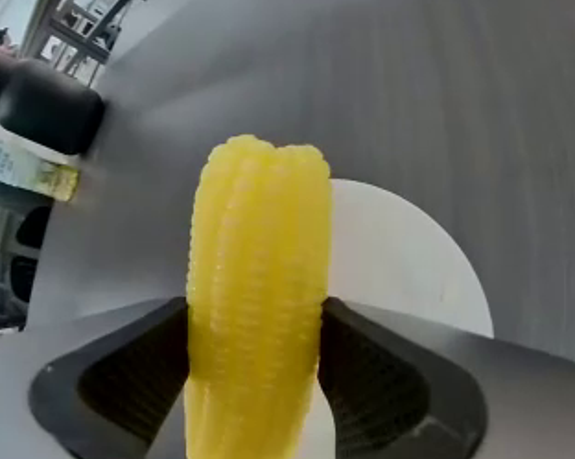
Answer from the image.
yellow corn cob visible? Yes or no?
yes

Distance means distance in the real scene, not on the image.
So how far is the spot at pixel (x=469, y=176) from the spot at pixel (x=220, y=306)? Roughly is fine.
It's about 5 inches.

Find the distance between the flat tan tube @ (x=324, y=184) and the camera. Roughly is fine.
I'd need a view that shows the flat tan tube, and this one doesn't.

